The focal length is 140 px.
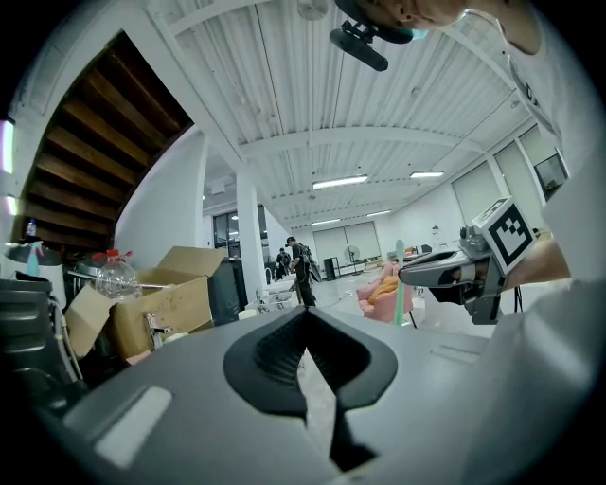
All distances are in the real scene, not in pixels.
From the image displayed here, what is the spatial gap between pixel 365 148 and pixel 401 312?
2.817 m

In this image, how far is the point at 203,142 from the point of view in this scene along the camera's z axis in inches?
45.60

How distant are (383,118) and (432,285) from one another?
2.462m

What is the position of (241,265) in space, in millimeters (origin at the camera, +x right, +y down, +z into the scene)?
(-898, 388, 1936)

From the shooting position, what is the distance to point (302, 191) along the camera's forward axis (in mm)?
3457

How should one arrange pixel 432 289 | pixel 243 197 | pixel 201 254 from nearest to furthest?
1. pixel 432 289
2. pixel 201 254
3. pixel 243 197

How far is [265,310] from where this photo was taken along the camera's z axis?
3.923ft

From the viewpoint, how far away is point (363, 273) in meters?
4.650

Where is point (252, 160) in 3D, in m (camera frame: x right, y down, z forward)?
(-0.846, -1.271, 2.076)

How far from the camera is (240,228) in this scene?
184.4cm

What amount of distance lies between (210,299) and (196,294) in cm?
64.9

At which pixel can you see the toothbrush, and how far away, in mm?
(400, 283), 195 mm

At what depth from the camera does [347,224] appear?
4.822 m

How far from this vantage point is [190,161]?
112.6 centimetres

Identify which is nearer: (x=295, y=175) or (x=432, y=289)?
(x=432, y=289)

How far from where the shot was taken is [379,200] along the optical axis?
173.17 inches

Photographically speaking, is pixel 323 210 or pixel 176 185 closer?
pixel 176 185

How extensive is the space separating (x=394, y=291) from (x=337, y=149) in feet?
7.530
